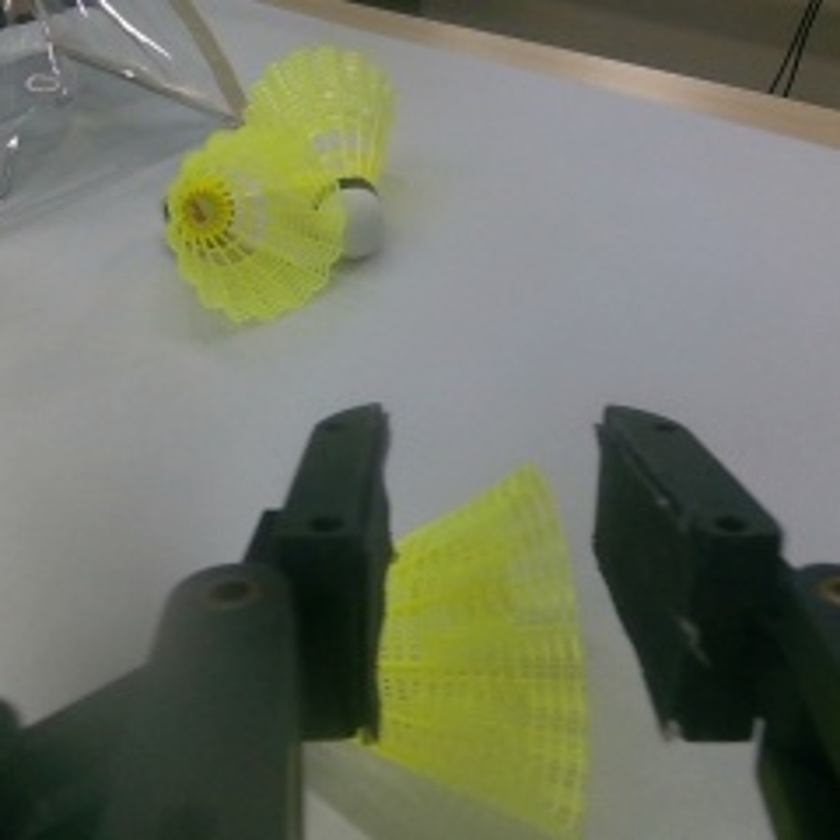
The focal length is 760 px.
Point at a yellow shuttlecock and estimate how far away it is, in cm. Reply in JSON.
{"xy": [253, 229], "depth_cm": 29.8}
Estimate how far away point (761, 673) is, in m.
0.07
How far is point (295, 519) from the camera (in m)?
0.08
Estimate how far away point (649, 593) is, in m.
0.09
